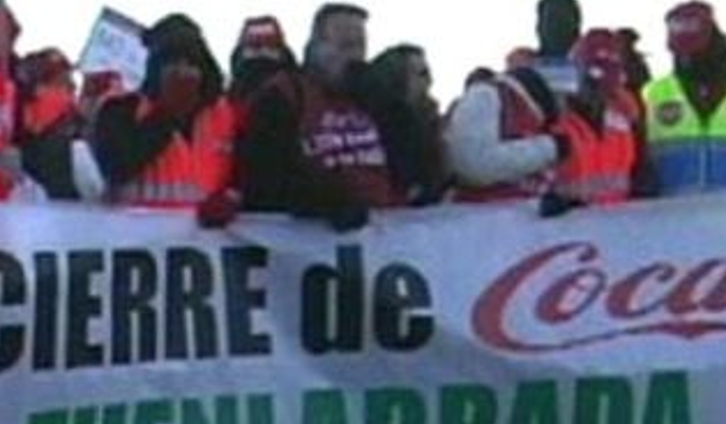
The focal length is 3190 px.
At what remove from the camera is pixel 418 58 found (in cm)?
1241

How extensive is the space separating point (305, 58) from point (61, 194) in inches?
162

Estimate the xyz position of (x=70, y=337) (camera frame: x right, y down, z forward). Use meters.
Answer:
(-0.99, 0.43, 10.80)

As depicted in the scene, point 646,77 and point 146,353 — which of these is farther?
point 646,77

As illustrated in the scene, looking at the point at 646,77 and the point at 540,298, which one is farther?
the point at 646,77

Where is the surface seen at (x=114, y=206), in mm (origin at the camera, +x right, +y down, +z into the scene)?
(-891, -21, 11422)

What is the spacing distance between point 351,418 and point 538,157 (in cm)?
140

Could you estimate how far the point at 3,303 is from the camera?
1064 cm

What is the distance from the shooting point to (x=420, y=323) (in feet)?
38.5

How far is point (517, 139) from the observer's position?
1232cm

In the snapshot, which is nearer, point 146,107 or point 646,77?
point 146,107

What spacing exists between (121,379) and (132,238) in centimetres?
50

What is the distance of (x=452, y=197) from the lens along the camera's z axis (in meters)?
12.5

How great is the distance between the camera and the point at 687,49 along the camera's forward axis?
13.5 metres

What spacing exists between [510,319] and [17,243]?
2134 mm

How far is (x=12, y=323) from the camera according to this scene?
35.0ft

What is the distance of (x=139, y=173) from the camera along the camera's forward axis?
11614 mm

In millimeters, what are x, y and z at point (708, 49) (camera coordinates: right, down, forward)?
(1449, -682, 13517)

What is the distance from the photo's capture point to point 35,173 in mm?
16635

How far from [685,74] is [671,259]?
1.48 metres

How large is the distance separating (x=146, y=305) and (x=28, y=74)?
24.2 ft
